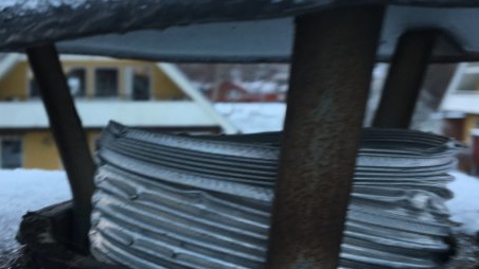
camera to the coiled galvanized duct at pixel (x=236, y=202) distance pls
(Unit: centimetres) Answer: The range from the camera to the coiled galvanized duct at pixel (x=236, y=202) is 34.6 centimetres.
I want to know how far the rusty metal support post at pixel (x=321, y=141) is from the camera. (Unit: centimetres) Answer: The camera is separated from the rusty metal support post at pixel (x=321, y=141) by 33.9 centimetres.
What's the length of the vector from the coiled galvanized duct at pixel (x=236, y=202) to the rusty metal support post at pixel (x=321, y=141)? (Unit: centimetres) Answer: Taking depth into account, the coiled galvanized duct at pixel (x=236, y=202) and the rusty metal support post at pixel (x=321, y=141) are 3.6 centimetres apart.
